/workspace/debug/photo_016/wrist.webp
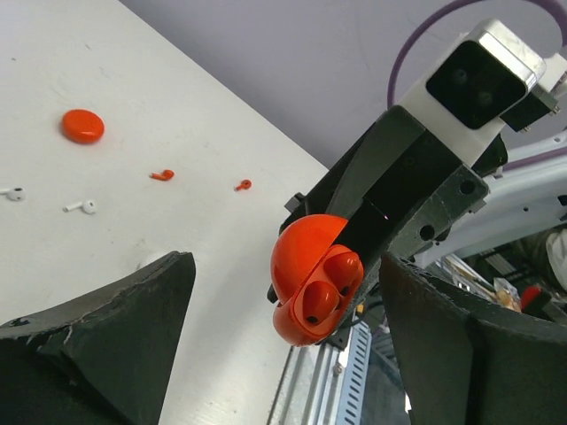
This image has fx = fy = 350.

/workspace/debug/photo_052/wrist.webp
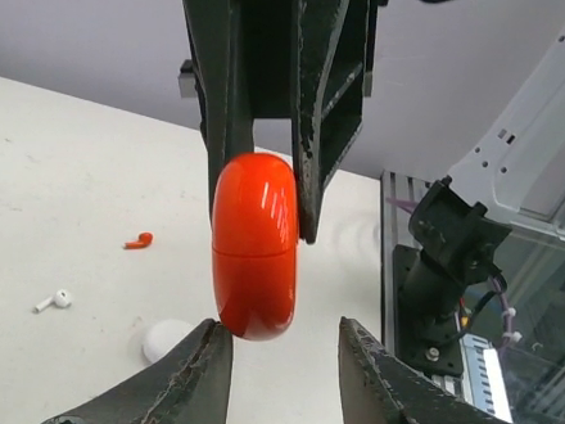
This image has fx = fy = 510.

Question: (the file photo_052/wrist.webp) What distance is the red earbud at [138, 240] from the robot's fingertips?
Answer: 43.1 cm

